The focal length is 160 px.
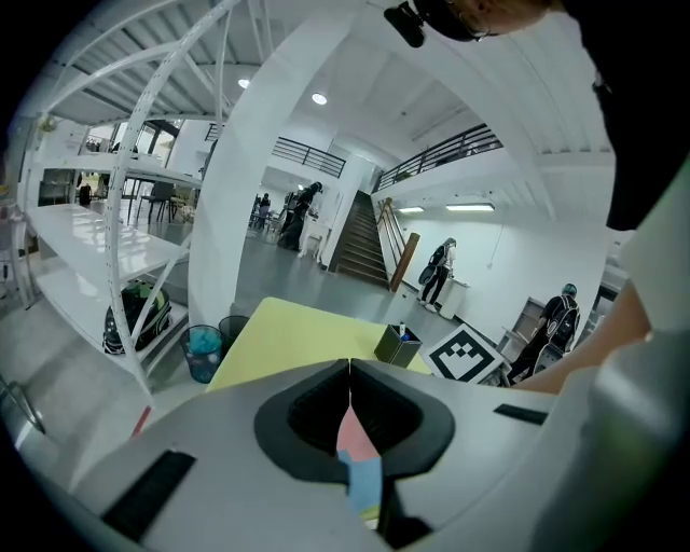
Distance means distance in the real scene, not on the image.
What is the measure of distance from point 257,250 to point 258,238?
94.1 centimetres

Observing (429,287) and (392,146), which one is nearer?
(429,287)

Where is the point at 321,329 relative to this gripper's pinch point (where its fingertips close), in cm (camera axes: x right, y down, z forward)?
(-9.6, 11.7, 41.9)

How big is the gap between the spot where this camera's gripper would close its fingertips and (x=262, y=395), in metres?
0.069

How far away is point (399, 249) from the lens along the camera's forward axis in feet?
11.269

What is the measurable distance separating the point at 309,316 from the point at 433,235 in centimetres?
429.0

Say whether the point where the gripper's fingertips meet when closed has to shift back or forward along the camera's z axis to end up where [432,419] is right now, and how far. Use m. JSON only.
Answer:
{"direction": "back", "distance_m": 0.066}

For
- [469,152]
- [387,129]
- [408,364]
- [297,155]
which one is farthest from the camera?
[297,155]

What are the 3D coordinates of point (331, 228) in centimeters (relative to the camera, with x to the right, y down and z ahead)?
(-32.1, -97.1, 303.7)

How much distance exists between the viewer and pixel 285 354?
36.9 centimetres

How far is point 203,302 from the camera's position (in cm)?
74.3

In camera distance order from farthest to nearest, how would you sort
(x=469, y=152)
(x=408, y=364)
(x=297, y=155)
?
(x=297, y=155), (x=469, y=152), (x=408, y=364)

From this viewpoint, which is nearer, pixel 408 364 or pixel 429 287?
pixel 408 364

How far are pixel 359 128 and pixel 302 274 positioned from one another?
17.332ft

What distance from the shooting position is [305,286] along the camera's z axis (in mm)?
1999

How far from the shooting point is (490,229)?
2635 millimetres

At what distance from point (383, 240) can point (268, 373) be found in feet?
14.050

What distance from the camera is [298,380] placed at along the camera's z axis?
0.074 metres

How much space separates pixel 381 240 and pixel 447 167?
235.7 cm

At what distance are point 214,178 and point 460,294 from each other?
3666 mm

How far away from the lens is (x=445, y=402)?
5.1cm

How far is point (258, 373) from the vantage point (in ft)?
0.936

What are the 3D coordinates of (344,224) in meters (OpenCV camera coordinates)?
(-0.066, -0.933, 2.742)

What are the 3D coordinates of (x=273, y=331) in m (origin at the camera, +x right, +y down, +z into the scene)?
(-0.212, 0.150, 0.427)

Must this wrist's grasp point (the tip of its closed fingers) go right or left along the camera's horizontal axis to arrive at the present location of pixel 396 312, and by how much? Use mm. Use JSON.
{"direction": "right", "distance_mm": 688}

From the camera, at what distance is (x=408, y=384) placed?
0.069 metres

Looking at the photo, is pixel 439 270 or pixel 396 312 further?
pixel 439 270
